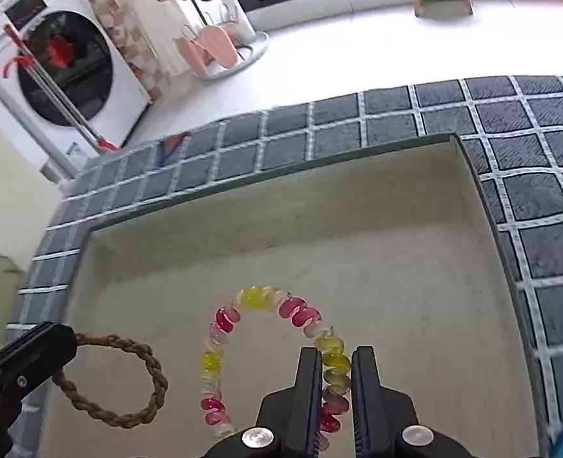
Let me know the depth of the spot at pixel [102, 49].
1481mm
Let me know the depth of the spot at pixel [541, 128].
231mm
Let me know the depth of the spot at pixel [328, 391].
118mm
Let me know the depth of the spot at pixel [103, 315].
284mm
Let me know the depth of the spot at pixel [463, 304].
186mm
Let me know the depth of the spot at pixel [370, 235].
233mm
